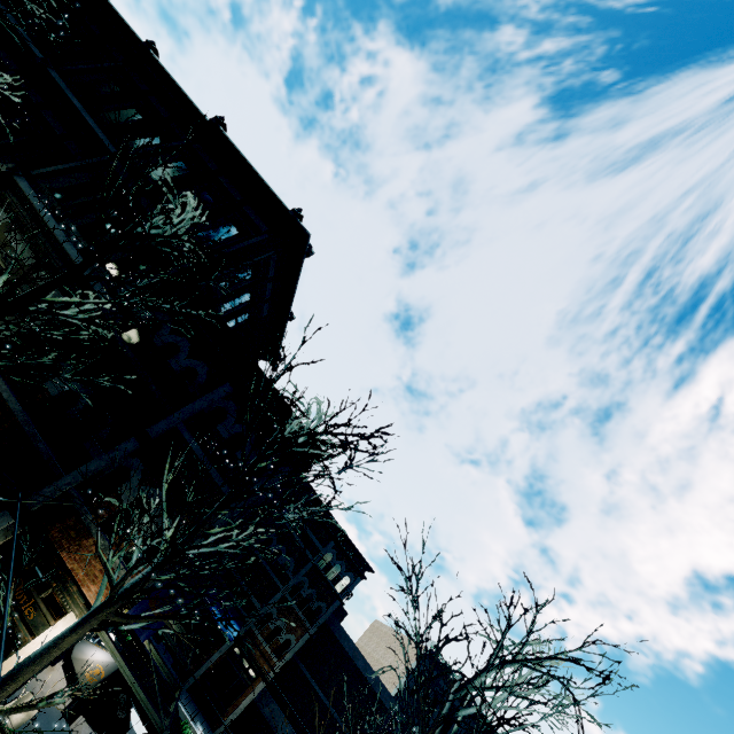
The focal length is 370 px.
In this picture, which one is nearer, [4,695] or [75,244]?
[4,695]

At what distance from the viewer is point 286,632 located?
75.3ft

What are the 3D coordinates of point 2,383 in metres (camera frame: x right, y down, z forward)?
(-9.34, 0.43, 9.41)

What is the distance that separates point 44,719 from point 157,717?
136 inches

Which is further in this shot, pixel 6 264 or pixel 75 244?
pixel 75 244

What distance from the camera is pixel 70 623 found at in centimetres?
811

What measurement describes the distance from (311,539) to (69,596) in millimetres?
18797

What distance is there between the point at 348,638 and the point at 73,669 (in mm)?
20846

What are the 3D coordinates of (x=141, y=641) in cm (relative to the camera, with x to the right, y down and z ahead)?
(-513, 626, 836)

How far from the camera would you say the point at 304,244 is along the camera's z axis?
13.9m

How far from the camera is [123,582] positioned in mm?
5906

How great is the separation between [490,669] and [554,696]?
1874 millimetres

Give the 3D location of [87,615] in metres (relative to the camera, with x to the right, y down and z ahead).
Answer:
(-4.60, 4.09, 6.04)

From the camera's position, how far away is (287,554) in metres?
24.7

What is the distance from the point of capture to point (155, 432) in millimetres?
10016

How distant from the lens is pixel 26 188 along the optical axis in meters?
11.1

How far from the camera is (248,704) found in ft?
75.0

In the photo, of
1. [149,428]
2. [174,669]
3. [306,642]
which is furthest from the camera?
[306,642]

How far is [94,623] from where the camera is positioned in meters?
6.04

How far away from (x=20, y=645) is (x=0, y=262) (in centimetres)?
966

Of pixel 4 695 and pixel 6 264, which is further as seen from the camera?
pixel 6 264

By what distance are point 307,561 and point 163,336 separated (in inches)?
778

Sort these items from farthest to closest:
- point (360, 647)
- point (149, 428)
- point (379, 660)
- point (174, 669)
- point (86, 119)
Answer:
point (360, 647)
point (379, 660)
point (174, 669)
point (86, 119)
point (149, 428)
